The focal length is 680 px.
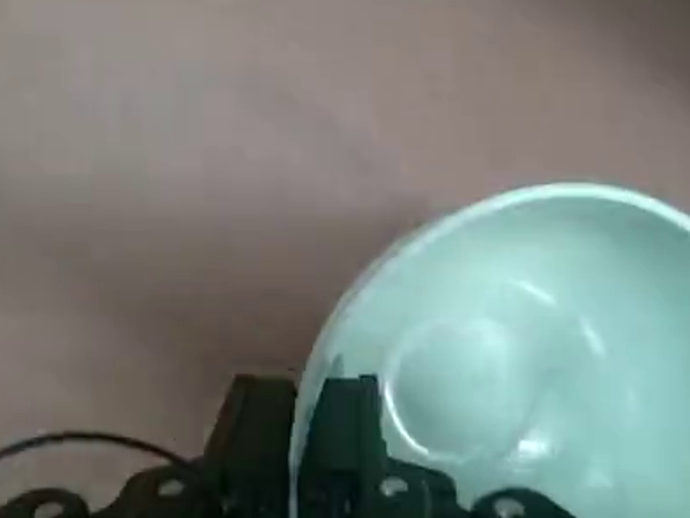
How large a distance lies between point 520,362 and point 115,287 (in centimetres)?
13.5

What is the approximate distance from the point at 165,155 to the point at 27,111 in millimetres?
48

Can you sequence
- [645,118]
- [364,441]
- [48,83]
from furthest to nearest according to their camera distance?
[645,118] → [48,83] → [364,441]

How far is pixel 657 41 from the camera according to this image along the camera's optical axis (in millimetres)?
254

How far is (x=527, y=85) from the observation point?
248 millimetres

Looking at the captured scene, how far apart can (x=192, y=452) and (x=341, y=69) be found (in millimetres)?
143

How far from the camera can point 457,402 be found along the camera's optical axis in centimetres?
18.7

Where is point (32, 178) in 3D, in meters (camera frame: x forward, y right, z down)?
(0.226, -0.105, -0.027)

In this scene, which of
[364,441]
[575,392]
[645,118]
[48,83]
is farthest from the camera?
[645,118]

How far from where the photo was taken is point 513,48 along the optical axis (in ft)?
0.809

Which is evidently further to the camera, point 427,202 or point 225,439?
point 427,202

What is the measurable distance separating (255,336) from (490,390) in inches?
3.46

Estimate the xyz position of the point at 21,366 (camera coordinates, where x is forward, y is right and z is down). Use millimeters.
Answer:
(229, -107, 35)

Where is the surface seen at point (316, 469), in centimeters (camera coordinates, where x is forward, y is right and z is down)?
(11.5, -0.5, 3.5)

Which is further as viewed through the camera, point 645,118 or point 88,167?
point 645,118

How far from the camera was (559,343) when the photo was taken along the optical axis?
184mm

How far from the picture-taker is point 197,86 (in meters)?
0.231

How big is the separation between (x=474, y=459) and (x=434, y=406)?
0.74 inches

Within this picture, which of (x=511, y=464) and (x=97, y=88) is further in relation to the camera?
(x=97, y=88)

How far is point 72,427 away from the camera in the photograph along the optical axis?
0.232 m

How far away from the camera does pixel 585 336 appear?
18.1 cm

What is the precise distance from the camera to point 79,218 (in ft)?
0.750

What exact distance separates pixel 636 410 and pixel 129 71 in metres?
0.189
